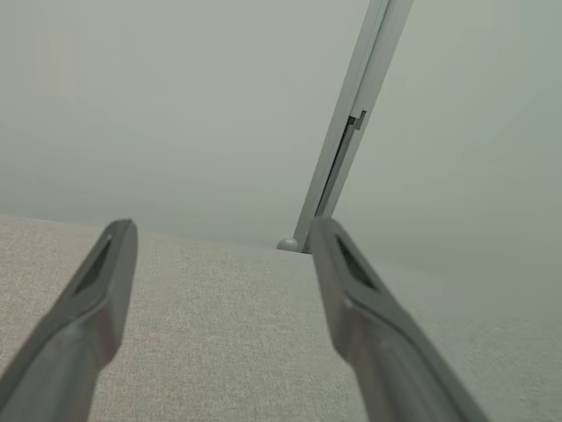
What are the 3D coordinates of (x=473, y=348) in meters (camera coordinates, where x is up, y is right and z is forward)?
(-0.131, 0.181, 0.440)

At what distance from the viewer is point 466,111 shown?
2.658 feet

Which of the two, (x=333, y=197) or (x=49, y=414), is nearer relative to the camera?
(x=49, y=414)

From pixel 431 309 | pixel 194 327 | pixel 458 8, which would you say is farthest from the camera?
pixel 458 8

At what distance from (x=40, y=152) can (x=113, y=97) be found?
154mm

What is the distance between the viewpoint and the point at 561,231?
3.187ft

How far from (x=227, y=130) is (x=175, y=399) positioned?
513 millimetres

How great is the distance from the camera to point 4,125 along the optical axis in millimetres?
643

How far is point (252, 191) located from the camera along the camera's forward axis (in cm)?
78.8

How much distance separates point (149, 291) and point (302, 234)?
48.5cm

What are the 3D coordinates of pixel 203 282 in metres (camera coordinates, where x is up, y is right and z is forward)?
(-0.069, -0.076, 0.421)

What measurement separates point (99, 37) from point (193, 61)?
143 mm

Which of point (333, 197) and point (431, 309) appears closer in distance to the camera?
point (431, 309)

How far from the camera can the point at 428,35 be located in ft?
2.415

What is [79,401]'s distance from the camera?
0.215 ft

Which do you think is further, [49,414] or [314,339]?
[314,339]

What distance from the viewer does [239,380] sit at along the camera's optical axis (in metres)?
0.317

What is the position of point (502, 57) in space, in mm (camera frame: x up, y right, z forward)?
(261, 374, 775)

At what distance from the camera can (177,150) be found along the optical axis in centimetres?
72.4

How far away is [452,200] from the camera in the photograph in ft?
2.925

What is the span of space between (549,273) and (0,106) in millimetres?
1131

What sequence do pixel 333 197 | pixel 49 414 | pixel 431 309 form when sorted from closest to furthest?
1. pixel 49 414
2. pixel 431 309
3. pixel 333 197

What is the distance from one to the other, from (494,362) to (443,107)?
0.500 m
